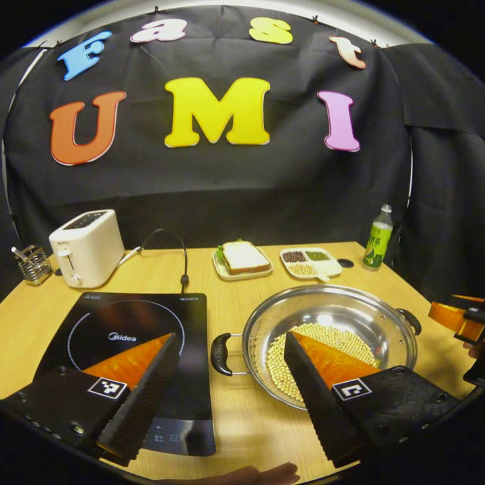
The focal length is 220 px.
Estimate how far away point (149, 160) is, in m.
0.59
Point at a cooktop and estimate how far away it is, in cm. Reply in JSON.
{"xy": [113, 320], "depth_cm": 29.6}
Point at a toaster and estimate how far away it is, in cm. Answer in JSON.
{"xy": [86, 243], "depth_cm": 39.0}
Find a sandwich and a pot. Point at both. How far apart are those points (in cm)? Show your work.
Sandwich: pixel (242, 256), depth ~ 54.7 cm
Pot: pixel (335, 305), depth ~ 33.0 cm
Offset in the image plane ~ 17.7 cm
Depth offset = 54.7 - 33.0 = 21.7 cm
Total distance = sqrt(offset in the image plane**2 + depth offset**2) = sqrt(17.7**2 + 21.7**2) = 28.0 cm
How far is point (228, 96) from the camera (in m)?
0.54
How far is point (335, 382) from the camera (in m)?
0.08
